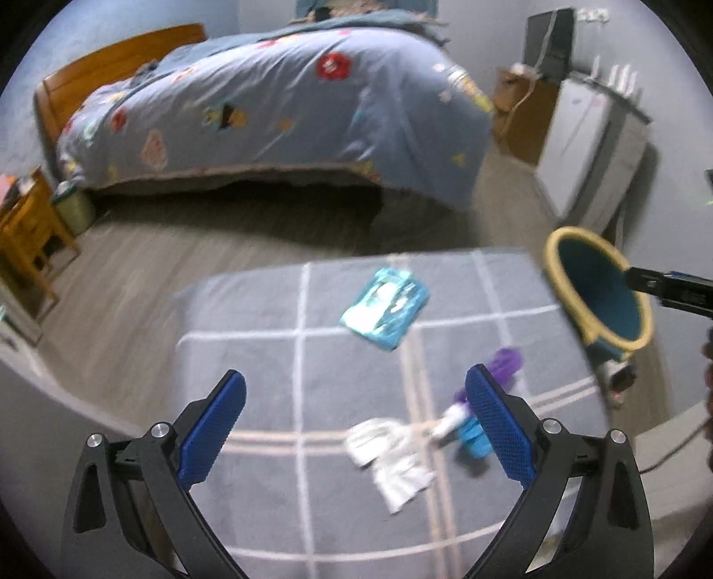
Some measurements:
### The gripper's maximum opening is 30 millimeters. Is the flat turquoise packet narrow enough to go between the fingers?
nope

### Which is it for the flat turquoise packet to reach the crumpled white wrapper near (392, 458): farther from the camera, or closer to it?
closer

### For the purple-and-blue wrapper near (507, 364) to reach the crumpled white wrapper near (392, 458), which vertical direction in the image does it need to move?
down

### Work out the camera-relative left/right, up/down and forward/back move that takes the flat turquoise packet near (385, 307) to the spot where the purple-and-blue wrapper near (507, 364) is. [millimeters]
right by 124 / down by 58 / back by 69

### Looking at this image, is the purple-and-blue wrapper near (507, 364) placed to the right or the left of the crumpled white wrapper near (392, 458)?
right

